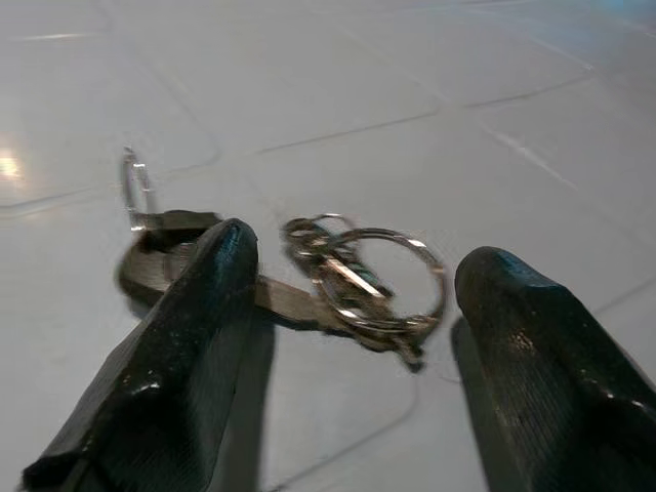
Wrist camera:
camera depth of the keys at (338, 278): 4.7 inches
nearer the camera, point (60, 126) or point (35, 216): point (35, 216)
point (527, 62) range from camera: 9.5 inches
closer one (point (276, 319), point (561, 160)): point (276, 319)
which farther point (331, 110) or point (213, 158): point (331, 110)
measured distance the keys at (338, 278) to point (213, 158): 2.7 inches
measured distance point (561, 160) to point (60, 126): 7.9 inches
